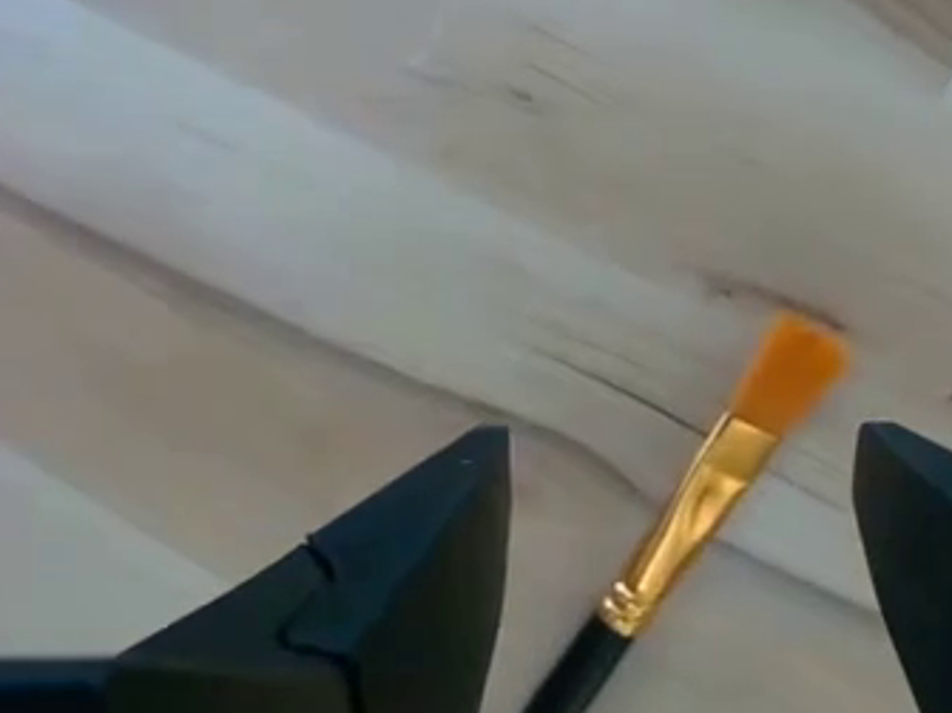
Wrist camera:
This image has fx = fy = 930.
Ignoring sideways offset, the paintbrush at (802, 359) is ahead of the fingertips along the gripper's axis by 1.5 inches.
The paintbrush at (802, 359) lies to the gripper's right.
